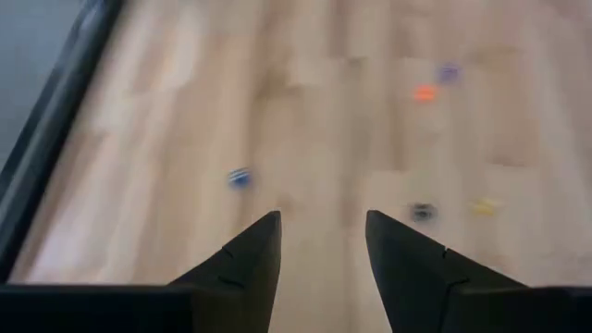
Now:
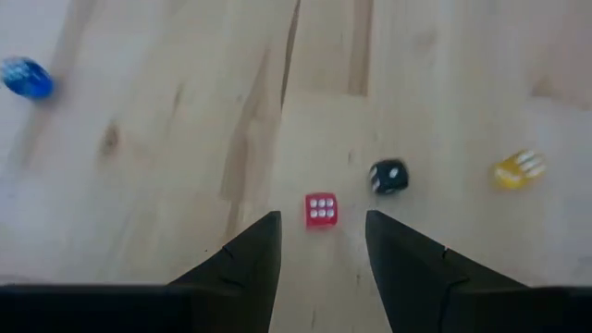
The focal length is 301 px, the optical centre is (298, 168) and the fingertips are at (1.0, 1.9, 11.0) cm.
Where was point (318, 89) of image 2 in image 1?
[380, 168]
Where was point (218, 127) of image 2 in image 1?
[335, 193]
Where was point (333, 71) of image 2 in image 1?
[386, 158]
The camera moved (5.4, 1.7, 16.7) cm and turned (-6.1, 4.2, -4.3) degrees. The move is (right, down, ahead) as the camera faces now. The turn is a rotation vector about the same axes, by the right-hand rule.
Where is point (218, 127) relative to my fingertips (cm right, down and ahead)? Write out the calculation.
Match in image 1: (335, 193)
Lens distortion: small
With the camera's turn undone = (335, 193) rotated by (6.1, -4.2, 4.3) degrees = (312, 163)
Shift in x = 312 - 218 = 94 px
Pixels from centre = 312 - 298 = 14 px
Depth = (focal length * move right - pixels from centre * move ahead) / shift = (301 * 5.4 - 14 * 16.7) / 94 = (1625.4 - 233.8) / 94 = 1391.6 / 94 = 14.8 cm
Right of the camera = (x - centre x) * depth / focal length = (218 - 298) * 14.8 / 301 = -3.9 cm
Down from the camera = (y - centre y) * depth / focal length = (127 - 168) * 14.8 / 301 = -2.0 cm
From the fingertips = (right, down, depth) - fingertips = (-3.9, -2.0, 14.8) - (1.0, 1.9, 11.0) = (-4.9, -3.9, 3.8) cm
Between the fingers? no
